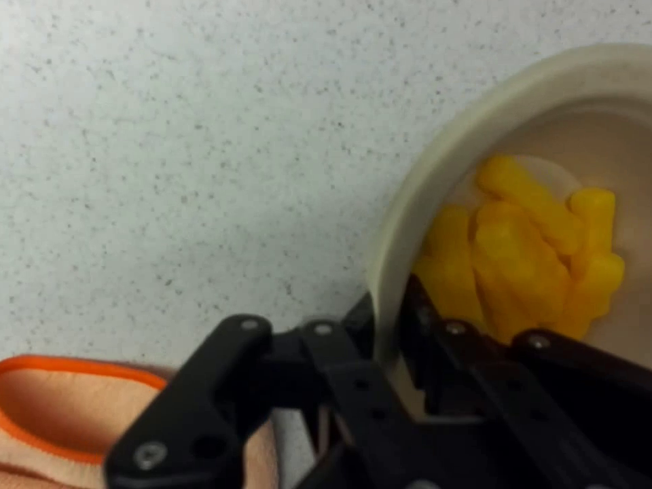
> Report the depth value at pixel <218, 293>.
21 cm
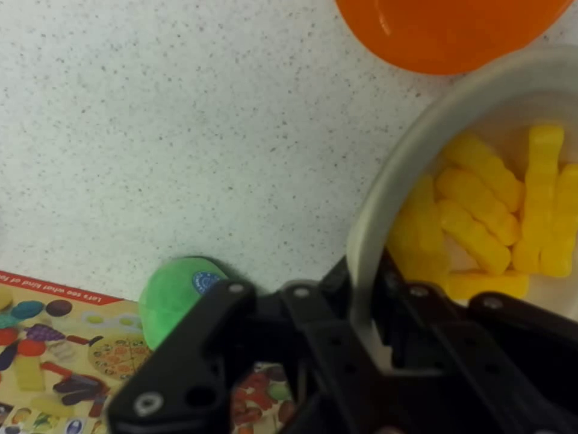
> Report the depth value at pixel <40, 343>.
28 cm
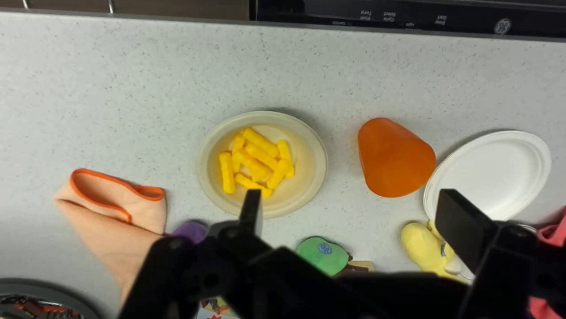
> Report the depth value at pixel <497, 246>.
10 cm
